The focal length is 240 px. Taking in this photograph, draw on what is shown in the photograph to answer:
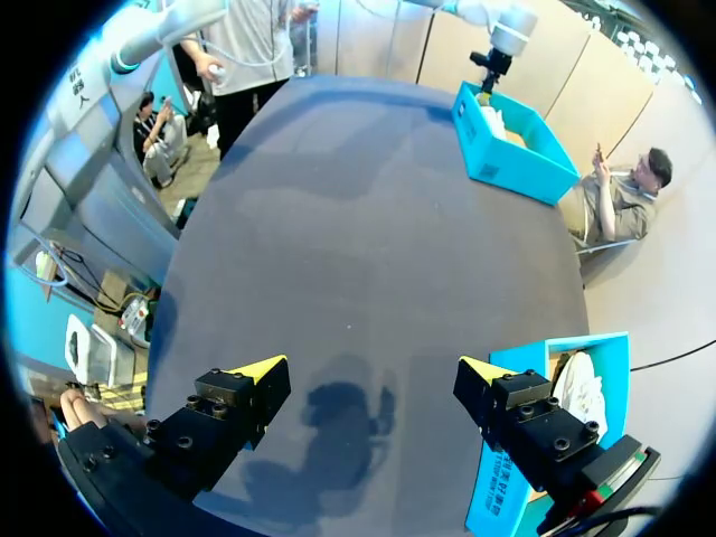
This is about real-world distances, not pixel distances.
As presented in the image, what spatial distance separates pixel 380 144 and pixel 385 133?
0.06m

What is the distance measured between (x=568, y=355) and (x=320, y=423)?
0.50 meters

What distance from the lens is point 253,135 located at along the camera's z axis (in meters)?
0.52

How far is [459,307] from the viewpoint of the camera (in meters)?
0.39

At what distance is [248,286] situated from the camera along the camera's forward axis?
365 mm

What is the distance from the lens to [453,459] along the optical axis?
0.28m

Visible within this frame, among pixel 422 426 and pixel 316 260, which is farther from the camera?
pixel 316 260

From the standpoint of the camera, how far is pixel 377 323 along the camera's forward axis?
36.4cm

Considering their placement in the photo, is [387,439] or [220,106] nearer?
[387,439]

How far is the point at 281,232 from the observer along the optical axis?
41.1 cm

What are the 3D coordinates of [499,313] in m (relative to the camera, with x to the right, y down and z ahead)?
(0.233, 0.072, 0.389)

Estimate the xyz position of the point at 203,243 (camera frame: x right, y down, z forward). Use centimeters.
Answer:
(-34.8, -6.5, 38.6)

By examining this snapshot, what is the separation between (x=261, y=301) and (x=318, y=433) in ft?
0.76

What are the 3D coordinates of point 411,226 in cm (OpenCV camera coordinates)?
(7.1, -9.3, 44.0)

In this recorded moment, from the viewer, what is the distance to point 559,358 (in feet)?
1.16

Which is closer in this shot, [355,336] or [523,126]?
[355,336]

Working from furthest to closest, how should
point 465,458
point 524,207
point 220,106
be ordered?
point 220,106 > point 524,207 > point 465,458

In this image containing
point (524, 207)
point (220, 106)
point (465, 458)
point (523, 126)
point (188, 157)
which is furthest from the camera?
point (188, 157)

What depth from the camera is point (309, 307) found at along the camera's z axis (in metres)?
0.36

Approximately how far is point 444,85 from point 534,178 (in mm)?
1759

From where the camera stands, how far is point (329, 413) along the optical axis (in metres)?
0.30

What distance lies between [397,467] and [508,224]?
21.14 inches

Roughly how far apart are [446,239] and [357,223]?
6.85 inches
